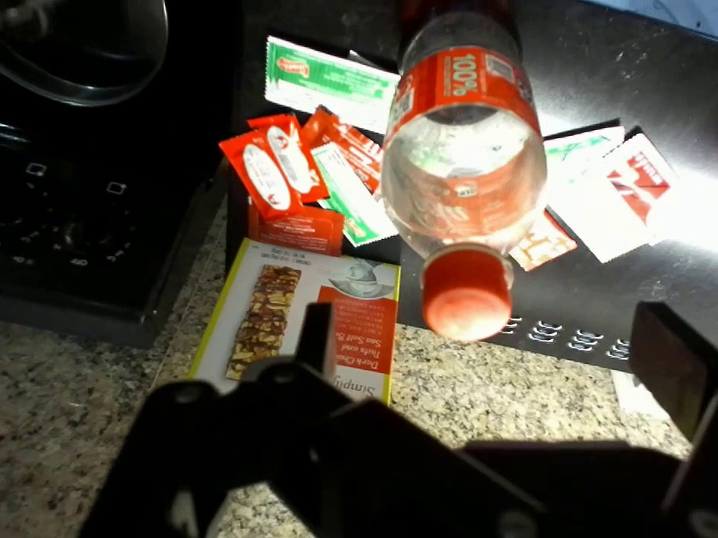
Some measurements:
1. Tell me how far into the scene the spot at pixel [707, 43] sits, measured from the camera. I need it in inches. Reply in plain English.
The spot at pixel [707, 43] lies at roughly 12.5 inches from the camera.
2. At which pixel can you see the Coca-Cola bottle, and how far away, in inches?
[467, 172], 9.1 inches
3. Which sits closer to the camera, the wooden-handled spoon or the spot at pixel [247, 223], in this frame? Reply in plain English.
I don't see the wooden-handled spoon anywhere in the frame.
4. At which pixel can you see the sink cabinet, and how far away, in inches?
No sink cabinet in view, so I can't say.
